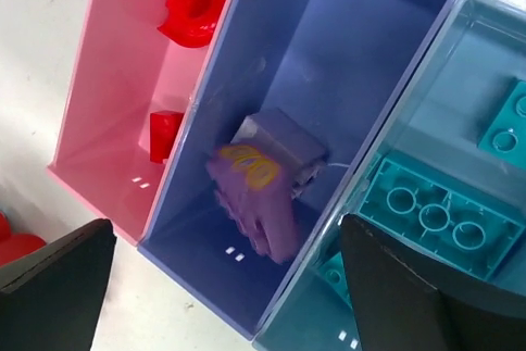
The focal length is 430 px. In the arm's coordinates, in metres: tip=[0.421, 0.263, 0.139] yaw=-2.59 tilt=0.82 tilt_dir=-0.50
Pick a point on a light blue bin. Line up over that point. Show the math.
Light blue bin: pixel (491, 47)
Going straight down, the gripper lands at: (296, 187)
Offset right in the picture ≈ 0.078 m
Offset up in the picture ≈ 0.064 m
Picture right, in the arm's axes = (cos(yaw), sin(yaw)) = (cos(-2.59), sin(-2.59)) = (-0.852, -0.524)
Picture up, in the arm's axes = (-sin(yaw), cos(yaw)) = (0.524, -0.852)
Move = offset right × picture right + offset up × picture up = 0.078 × (-0.852, -0.524) + 0.064 × (0.524, -0.852) = (-0.033, -0.095) m
Target = tip + move = (0.421, 0.263) + (-0.033, -0.095) = (0.388, 0.168) m
Length of the move = √((-0.033)² + (-0.095)²) = 0.101 m
Already lined up (within 0.02 m)? 0.101 ≥ 0.02, so no
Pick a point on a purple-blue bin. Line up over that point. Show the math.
Purple-blue bin: pixel (334, 17)
Going straight down, the gripper lands at: (296, 187)
Offset right in the picture ≈ 0.007 m
Offset up in the picture ≈ 0.082 m
Picture right, in the arm's axes = (cos(yaw), sin(yaw)) = (cos(-2.59), sin(-2.59)) = (-0.852, -0.524)
Picture up, in the arm's axes = (-sin(yaw), cos(yaw)) = (0.524, -0.852)
Move = offset right × picture right + offset up × picture up = 0.007 × (-0.852, -0.524) + 0.082 × (0.524, -0.852) = (0.037, -0.074) m
Target = tip + move = (0.421, 0.263) + (0.037, -0.074) = (0.458, 0.189) m
Length of the move = √(0.037² + (-0.074)²) = 0.083 m
Already lined up (within 0.02 m)? 0.083 ≥ 0.02, so no
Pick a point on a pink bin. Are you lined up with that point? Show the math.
Pink bin: pixel (134, 74)
Going straight down, the gripper lands at: (296, 187)
Offset right in the picture ≈ -0.108 m
Offset up in the picture ≈ 0.057 m
Picture right, in the arm's axes = (cos(yaw), sin(yaw)) = (cos(-2.59), sin(-2.59)) = (-0.852, -0.524)
Picture up, in the arm's axes = (-sin(yaw), cos(yaw)) = (0.524, -0.852)
Move = offset right × picture right + offset up × picture up = -0.108 × (-0.852, -0.524) + 0.057 × (0.524, -0.852) = (0.122, 0.008) m
Target = tip + move = (0.421, 0.263) + (0.122, 0.008) = (0.543, 0.271) m
Length of the move = √(0.122² + 0.008²) = 0.122 m
Lined up (within 0.02 m)? 0.122 ≥ 0.02, so no
